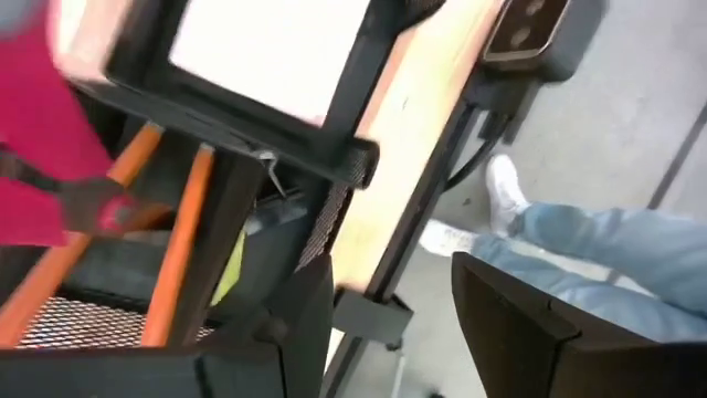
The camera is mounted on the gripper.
I'd like the distance from the camera to the spot at (645, 302). Tell me briefly.
Somewhere near 694 millimeters.
How far does the spot at (412, 82) sit from the spot at (616, 309)? Answer in a sentence.
It's about 764 millimeters.
Say the depth of the spot at (412, 82). Tell me briefly.
Maybe 202 millimeters.
Estimate the camera's range to the spot at (616, 309). Tell me briefly.
Roughly 713 millimeters from the viewpoint.
If I'm looking through this camera, how far away is the spot at (503, 239)? Answer in a sentence.
It's 1117 millimeters away.
Depth estimate for the spot at (603, 142), please. Tell me briefly.
Approximately 1341 millimeters.
